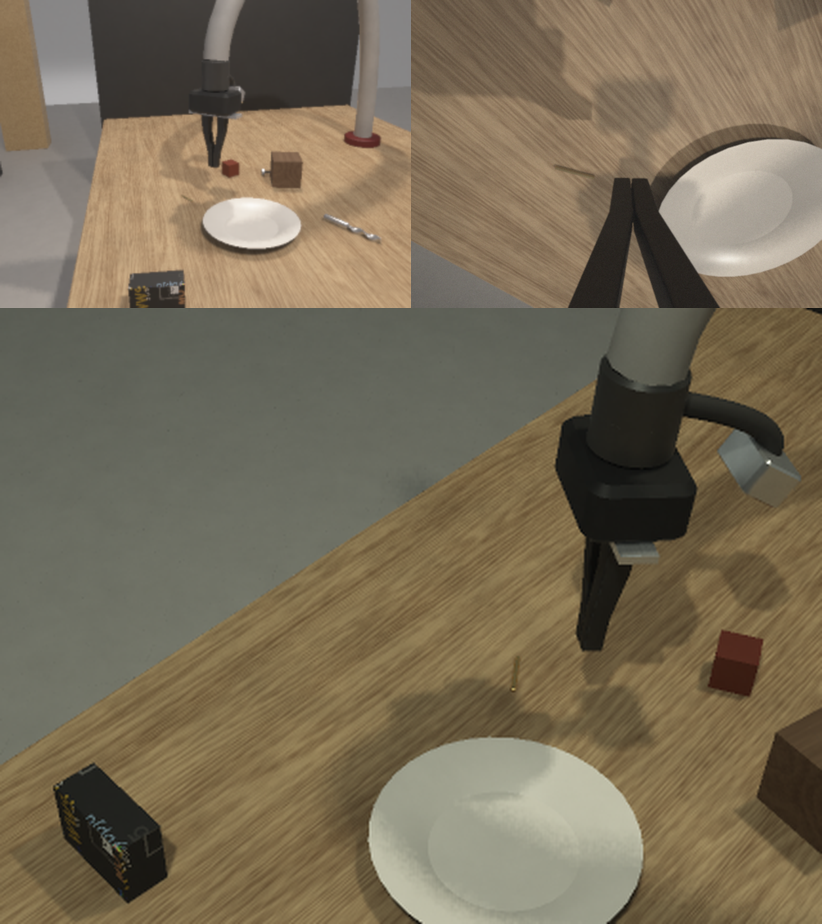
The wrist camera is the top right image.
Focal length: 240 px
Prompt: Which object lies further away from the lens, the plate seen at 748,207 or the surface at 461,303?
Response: That's the surface at 461,303.

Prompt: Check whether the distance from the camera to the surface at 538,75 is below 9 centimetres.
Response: no

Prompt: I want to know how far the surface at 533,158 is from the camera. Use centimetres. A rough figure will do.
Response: About 19 centimetres from the camera.

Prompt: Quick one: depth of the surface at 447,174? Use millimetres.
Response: Roughly 200 millimetres from the viewpoint.

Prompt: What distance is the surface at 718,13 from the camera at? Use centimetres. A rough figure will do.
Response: The camera is 14 centimetres from the surface at 718,13.

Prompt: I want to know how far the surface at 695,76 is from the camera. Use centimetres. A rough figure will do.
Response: That's 16 centimetres.

